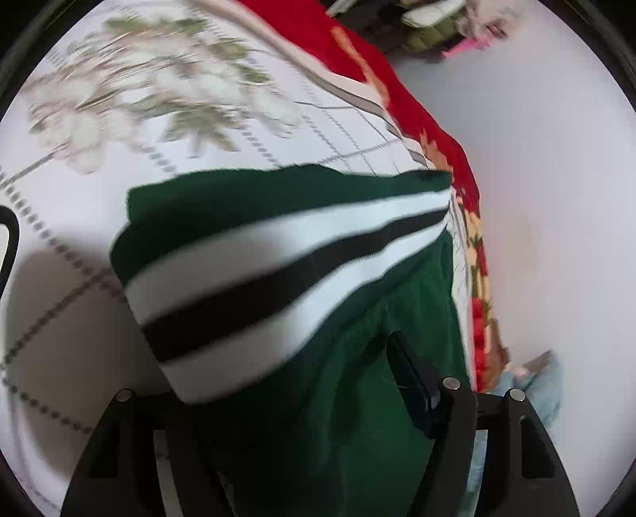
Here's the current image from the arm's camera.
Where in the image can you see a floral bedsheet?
(159, 92)
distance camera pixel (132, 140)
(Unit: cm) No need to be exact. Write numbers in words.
eight centimetres
